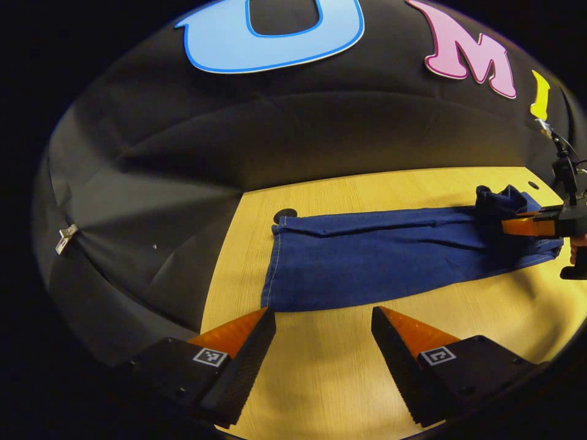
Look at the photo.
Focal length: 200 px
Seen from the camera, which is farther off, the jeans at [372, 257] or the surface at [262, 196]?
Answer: The surface at [262, 196]
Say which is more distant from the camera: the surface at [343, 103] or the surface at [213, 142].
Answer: The surface at [213, 142]
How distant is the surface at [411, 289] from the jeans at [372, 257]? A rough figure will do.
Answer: Approx. 0.08 metres
